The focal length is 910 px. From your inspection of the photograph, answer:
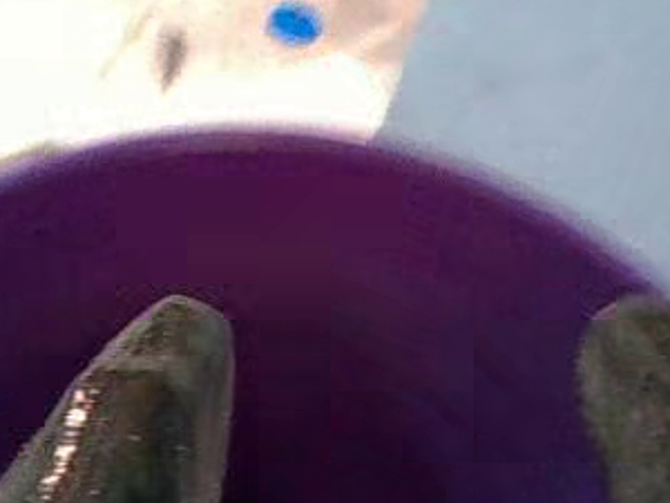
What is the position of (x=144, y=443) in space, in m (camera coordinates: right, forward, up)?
(-0.015, 0.069, -0.015)

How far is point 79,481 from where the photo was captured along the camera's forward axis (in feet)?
0.209

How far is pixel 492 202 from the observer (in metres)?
0.259

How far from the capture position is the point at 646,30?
0.316m

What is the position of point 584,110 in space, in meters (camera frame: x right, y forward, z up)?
(0.093, 0.342, 0.053)

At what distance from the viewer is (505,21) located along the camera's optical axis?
0.355m

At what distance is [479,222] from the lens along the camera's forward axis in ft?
0.866

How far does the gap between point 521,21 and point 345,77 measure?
875mm

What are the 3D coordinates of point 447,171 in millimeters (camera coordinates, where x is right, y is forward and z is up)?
(32, 260, 23)

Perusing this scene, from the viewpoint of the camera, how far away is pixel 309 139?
0.257m

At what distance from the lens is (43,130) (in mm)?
1037

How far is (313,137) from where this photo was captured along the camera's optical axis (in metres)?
0.257

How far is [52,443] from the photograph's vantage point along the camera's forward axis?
6.8 cm
